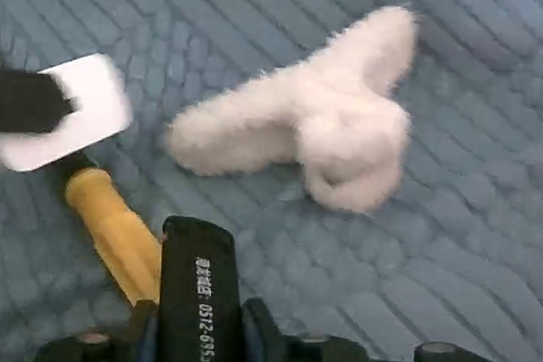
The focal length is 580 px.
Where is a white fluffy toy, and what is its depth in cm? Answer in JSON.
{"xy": [312, 123], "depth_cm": 20.3}
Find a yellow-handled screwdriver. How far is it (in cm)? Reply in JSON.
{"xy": [109, 232], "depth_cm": 20.7}
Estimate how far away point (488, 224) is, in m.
0.20
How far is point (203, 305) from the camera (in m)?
0.13
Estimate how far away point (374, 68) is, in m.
0.21
